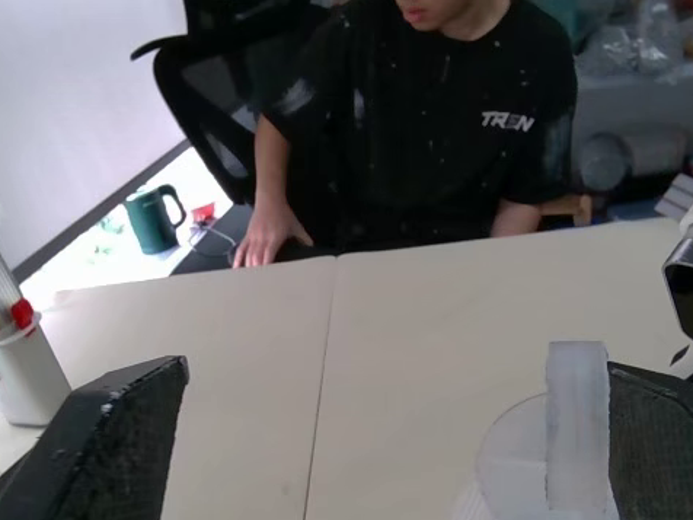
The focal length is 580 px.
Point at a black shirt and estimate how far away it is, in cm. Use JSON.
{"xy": [431, 115], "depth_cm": 88.0}
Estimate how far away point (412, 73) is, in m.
0.868
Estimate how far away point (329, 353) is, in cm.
53.7
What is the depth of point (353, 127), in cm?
91.0
